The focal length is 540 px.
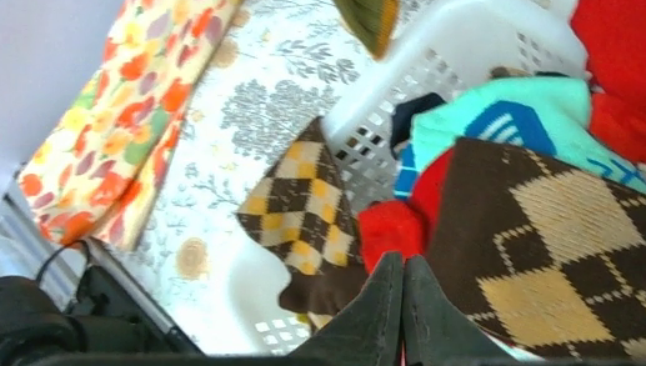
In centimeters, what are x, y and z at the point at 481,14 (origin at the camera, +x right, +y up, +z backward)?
(9.2, 9.8, -30.6)

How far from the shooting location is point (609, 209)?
0.619ft

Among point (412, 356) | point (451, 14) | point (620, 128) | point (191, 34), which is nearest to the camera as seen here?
point (412, 356)

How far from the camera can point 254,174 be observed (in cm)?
50.4

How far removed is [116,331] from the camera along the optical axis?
0.498m

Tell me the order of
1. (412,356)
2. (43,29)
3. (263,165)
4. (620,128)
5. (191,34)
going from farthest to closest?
(43,29) > (191,34) > (263,165) > (620,128) > (412,356)

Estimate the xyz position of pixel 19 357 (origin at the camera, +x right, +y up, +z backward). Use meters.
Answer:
(-0.209, -0.123, -0.408)

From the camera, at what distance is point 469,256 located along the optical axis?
215 mm

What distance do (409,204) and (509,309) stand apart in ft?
0.245

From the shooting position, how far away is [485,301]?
21.1 centimetres

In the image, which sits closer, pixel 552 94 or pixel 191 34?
pixel 552 94

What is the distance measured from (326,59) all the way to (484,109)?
0.887ft

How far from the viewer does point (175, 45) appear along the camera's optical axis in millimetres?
575

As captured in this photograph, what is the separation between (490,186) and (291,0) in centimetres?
38.0

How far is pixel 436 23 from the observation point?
317 millimetres

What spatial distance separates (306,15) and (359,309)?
45.2 centimetres

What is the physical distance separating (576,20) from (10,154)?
66.8 centimetres

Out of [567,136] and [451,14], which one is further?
[451,14]

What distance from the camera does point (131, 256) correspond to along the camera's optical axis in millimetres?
565

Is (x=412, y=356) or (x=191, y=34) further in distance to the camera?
(x=191, y=34)

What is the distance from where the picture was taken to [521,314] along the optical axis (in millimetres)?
201

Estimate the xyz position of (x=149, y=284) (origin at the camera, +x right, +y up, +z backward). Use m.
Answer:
(-0.163, -0.097, -0.543)

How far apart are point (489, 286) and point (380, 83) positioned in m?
0.158
